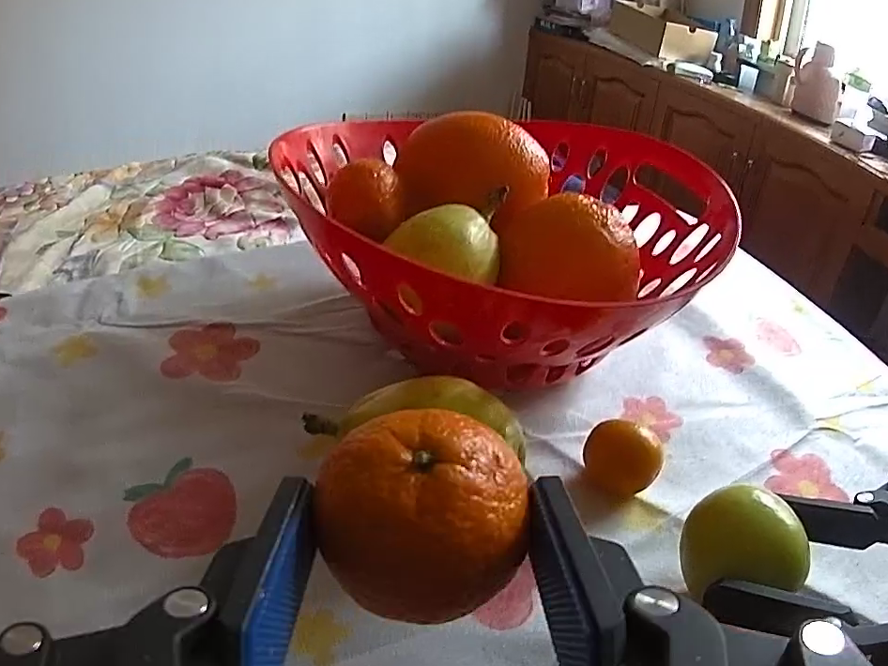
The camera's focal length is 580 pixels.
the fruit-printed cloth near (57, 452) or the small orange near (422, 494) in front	the small orange
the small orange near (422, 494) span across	4 centimeters
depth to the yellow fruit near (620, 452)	23 centimeters
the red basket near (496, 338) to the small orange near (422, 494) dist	13 centimeters
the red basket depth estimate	23 centimeters
